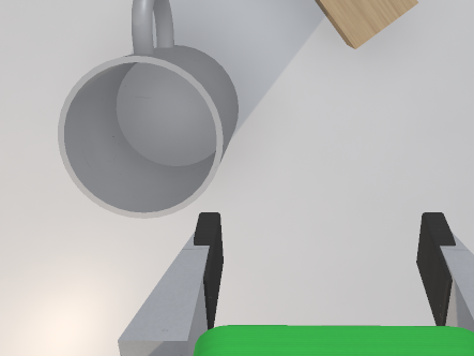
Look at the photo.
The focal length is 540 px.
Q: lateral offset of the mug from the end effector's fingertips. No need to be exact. Left: 96 mm.
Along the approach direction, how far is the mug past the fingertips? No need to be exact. 162 mm.
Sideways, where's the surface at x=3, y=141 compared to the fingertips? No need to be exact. Left: 190 mm.
